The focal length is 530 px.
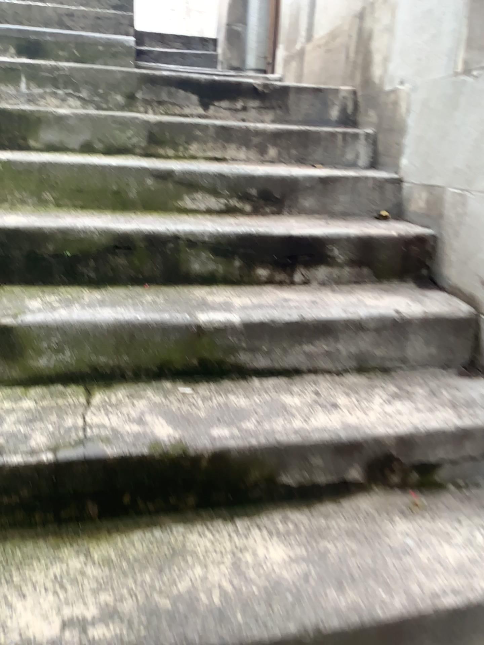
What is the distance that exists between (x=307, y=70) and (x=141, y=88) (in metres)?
1.12

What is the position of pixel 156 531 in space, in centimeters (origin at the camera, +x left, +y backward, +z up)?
(17, -106, -43)

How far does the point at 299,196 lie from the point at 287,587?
4.33 ft

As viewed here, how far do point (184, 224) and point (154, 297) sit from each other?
330 millimetres

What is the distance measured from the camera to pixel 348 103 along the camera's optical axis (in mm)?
2391

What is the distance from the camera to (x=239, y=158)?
81.1 inches

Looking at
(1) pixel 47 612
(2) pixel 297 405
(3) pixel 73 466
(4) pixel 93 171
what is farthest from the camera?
(4) pixel 93 171

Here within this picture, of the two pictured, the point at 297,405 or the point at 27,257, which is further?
the point at 27,257

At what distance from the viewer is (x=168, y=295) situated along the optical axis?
1444 millimetres

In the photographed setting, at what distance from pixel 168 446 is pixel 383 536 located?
0.48 metres

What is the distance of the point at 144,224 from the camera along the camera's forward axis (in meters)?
1.60

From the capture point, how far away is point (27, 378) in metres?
1.27

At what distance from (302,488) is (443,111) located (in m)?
1.26

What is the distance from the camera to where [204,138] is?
2062 millimetres

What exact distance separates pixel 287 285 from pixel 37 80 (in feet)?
4.68

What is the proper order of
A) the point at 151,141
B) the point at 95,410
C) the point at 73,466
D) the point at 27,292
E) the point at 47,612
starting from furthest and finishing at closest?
1. the point at 151,141
2. the point at 27,292
3. the point at 95,410
4. the point at 73,466
5. the point at 47,612

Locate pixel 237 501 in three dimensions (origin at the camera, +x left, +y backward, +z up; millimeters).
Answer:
(9, -1146, -399)

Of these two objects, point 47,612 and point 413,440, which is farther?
point 413,440

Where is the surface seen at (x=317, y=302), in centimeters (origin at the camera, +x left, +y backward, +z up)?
(-21, -147, 4)

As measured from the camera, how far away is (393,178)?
197cm

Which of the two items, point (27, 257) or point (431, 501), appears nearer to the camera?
point (431, 501)

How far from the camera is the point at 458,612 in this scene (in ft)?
3.13

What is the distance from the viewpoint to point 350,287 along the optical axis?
1631mm
